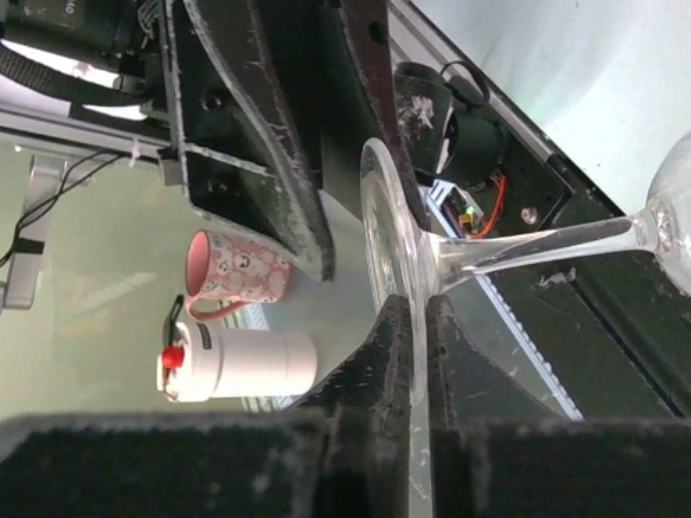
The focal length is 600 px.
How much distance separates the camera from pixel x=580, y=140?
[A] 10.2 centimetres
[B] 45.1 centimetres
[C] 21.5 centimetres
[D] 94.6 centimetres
B

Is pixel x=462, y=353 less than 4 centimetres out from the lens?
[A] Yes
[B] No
B

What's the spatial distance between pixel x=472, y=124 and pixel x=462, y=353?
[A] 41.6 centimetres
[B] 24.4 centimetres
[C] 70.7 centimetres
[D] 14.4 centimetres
A

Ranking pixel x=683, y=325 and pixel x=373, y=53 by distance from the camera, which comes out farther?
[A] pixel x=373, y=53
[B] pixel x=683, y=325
B

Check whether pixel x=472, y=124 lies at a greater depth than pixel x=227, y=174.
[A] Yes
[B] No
A

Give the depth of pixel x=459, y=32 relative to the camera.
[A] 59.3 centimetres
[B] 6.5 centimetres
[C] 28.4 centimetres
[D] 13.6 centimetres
A

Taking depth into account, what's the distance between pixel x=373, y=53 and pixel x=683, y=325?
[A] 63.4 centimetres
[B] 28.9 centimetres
B

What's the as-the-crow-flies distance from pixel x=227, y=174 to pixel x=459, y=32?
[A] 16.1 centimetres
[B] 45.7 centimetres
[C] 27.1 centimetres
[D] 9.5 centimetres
B

